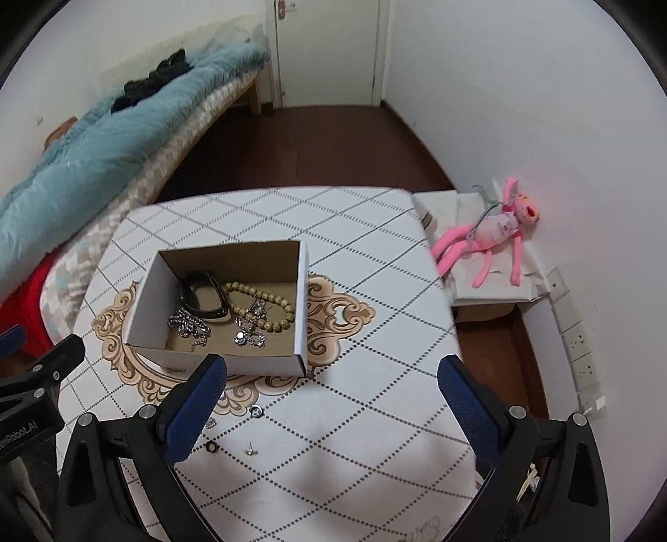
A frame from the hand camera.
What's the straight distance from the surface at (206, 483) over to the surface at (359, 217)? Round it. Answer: About 39 centimetres.
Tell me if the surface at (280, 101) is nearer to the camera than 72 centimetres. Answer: No.
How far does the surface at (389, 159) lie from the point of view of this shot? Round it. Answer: That's 129 centimetres.
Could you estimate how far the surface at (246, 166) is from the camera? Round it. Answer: I'd estimate 124 centimetres.
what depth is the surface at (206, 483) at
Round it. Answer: 17 centimetres, roughly.
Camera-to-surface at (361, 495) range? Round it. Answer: Maybe 18 centimetres.
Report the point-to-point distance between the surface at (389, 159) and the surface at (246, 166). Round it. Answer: ~78 centimetres
